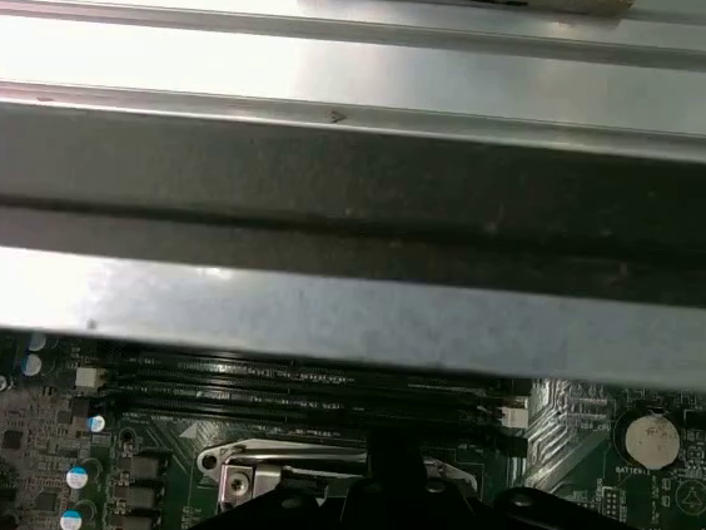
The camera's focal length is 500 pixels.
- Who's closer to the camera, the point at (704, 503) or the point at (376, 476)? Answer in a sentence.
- The point at (376, 476) is in front.
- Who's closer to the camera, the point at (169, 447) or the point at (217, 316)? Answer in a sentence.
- The point at (217, 316) is in front.
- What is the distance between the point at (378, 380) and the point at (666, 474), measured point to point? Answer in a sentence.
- I get 112mm.
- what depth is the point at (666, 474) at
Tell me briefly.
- About 180mm.
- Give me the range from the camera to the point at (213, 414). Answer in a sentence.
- The point at (213, 414) sits about 185mm away.
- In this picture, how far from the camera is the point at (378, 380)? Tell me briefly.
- Depth: 184mm.
